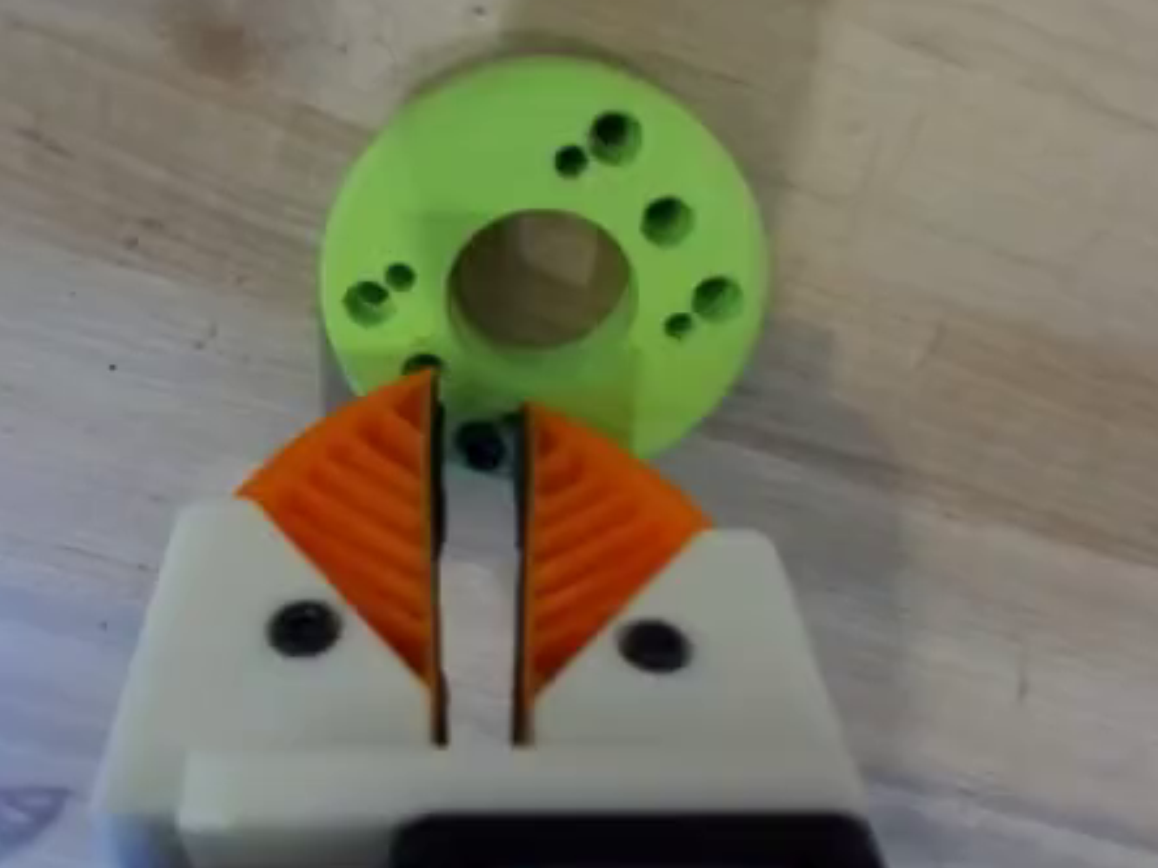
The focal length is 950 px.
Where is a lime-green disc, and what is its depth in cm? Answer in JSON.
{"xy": [541, 134], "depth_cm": 17.7}
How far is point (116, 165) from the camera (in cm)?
20.3
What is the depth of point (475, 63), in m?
0.192
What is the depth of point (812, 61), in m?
0.189
